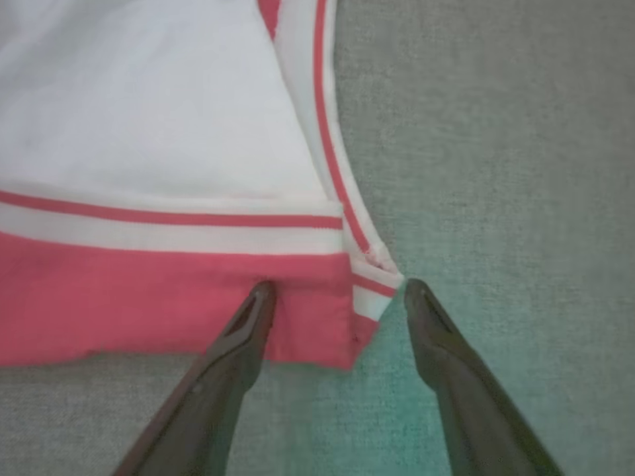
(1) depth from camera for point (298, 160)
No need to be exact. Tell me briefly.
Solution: Depth: 5 inches.
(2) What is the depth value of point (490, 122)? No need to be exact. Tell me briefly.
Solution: That's 5 inches.
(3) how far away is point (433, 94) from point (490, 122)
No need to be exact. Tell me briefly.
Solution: Just about 1 inch.
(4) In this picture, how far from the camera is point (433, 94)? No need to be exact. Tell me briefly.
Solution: Its depth is about 5 inches.
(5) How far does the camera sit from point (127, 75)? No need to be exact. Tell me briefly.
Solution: Maybe 5 inches.
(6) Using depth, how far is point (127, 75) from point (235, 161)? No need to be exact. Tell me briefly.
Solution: About 2 inches apart.
